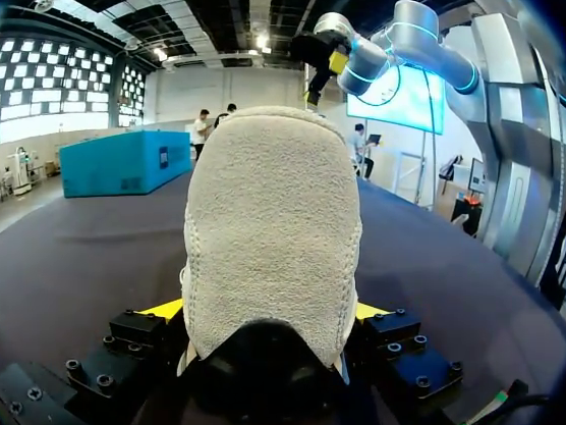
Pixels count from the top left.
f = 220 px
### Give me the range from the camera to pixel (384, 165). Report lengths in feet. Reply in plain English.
Somewhere near 12.0 feet.

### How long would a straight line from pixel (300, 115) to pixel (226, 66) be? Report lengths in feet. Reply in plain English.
Straight line: 23.7 feet.

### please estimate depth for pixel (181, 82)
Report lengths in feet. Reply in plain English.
Estimated at 17.5 feet.

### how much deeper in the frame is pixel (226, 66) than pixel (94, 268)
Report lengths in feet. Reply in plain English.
Roughly 17.4 feet.

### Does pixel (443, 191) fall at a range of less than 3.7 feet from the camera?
No.

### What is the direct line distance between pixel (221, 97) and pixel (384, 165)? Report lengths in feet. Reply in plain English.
Roughly 16.6 feet in a straight line.

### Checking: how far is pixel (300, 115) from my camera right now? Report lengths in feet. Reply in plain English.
That's 0.2 feet.

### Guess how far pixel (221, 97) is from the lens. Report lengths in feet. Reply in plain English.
Its depth is about 18.9 feet.

